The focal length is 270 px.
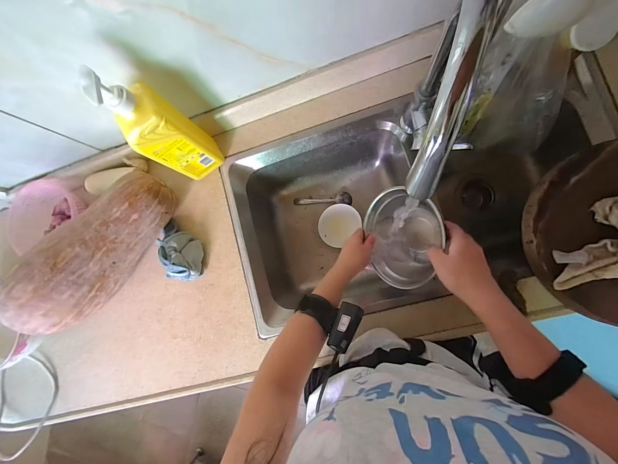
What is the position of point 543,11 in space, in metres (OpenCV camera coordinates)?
(0.249, -0.233, 0.287)

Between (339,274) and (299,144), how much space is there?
29.6 centimetres

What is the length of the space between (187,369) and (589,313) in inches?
29.41

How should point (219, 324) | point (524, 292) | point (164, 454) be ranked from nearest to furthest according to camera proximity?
point (524, 292)
point (219, 324)
point (164, 454)

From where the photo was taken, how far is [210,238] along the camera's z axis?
58.9cm

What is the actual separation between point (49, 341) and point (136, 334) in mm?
226

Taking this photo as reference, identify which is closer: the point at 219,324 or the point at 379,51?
the point at 379,51

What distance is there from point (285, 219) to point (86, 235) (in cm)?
44.2

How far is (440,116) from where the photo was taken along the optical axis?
8.17 inches

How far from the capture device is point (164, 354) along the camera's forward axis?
598 millimetres

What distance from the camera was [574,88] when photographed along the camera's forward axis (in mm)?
505

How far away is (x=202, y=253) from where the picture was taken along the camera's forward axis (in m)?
0.575

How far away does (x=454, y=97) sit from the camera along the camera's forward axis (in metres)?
0.199

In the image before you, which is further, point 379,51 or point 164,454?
point 164,454

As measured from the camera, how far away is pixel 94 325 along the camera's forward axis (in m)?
0.618

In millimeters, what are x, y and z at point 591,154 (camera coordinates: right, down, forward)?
(463, -126, 442)

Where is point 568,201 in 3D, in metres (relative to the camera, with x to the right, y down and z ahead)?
(0.431, -0.050, 0.448)

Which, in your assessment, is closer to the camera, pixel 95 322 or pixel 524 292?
pixel 524 292

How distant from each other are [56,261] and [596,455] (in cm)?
68.4

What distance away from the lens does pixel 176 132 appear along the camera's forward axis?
43.6 centimetres

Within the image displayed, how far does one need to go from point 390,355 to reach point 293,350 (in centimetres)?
14.8

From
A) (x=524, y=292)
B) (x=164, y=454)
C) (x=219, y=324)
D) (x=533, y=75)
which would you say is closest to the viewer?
(x=533, y=75)

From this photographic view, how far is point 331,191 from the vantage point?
76.8cm
